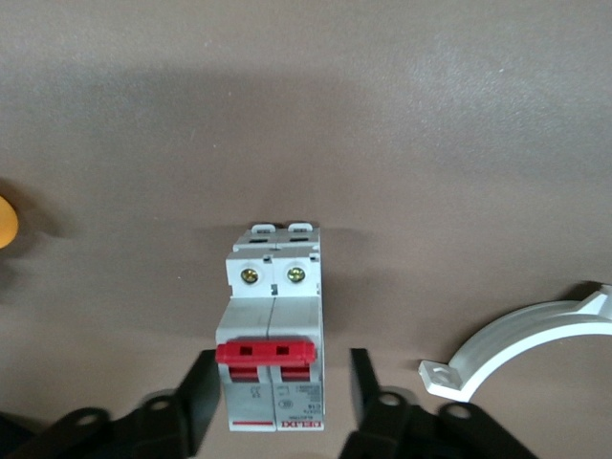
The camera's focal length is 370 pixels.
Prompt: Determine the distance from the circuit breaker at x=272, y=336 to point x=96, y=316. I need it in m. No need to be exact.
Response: It comes to 0.13m.

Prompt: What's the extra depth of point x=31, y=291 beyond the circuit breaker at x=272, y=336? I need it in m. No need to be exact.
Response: Close to 0.07m.

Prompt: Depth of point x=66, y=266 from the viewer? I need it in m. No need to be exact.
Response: That's 0.18m.

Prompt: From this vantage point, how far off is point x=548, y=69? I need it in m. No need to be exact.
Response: Approximately 0.15m.

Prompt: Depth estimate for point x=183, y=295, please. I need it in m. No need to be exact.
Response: The camera is 0.19m from point x=183, y=295.

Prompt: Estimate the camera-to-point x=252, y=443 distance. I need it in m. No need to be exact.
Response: 0.22m or so.

